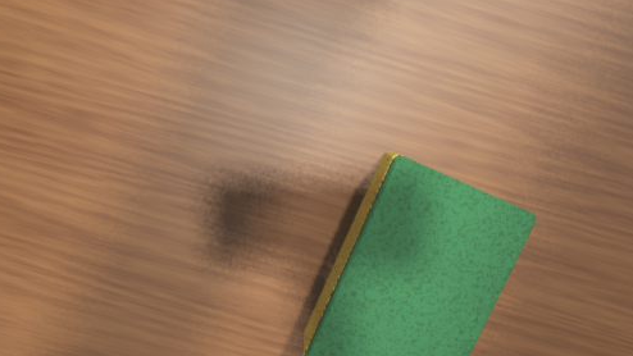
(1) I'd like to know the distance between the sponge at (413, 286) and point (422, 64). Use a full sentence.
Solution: In the real scene, the sponge at (413, 286) and point (422, 64) are separated by 9.3 cm, point to point.
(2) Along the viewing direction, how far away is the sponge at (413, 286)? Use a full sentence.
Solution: The distance from the camera to the sponge at (413, 286) comes out to 19.6 cm.
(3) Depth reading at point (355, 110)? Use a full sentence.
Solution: The picture puts point (355, 110) at a depth of 22.5 cm.
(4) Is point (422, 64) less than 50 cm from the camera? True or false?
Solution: True
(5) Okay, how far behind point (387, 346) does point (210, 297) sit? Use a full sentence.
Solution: Seen from the camera, point (210, 297) lies further off than point (387, 346) by about 3.5 cm.
